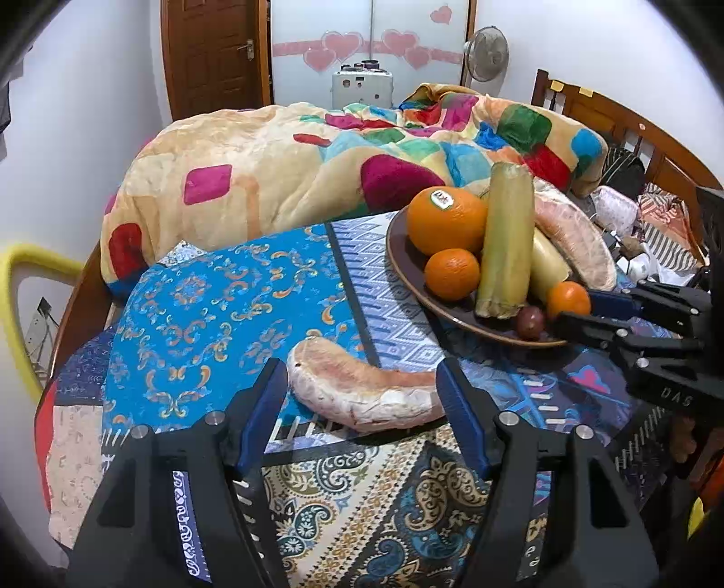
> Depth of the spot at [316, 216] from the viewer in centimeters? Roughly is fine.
It's roughly 40 cm from the lens.
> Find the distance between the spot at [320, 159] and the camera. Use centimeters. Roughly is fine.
46 cm, roughly.
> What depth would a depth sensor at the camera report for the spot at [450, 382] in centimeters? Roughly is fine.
It's 9 cm away.
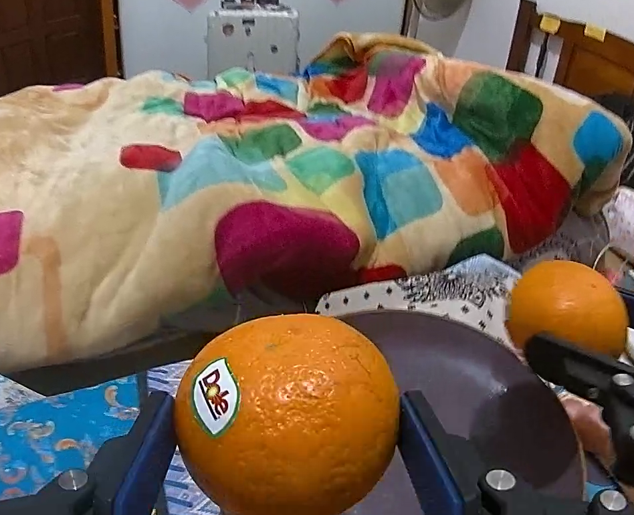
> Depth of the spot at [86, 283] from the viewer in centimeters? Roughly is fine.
It's roughly 36 cm from the lens.
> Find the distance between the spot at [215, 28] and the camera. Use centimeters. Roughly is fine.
139 cm, roughly.
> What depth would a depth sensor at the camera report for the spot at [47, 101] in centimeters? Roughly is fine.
It's 64 cm away.
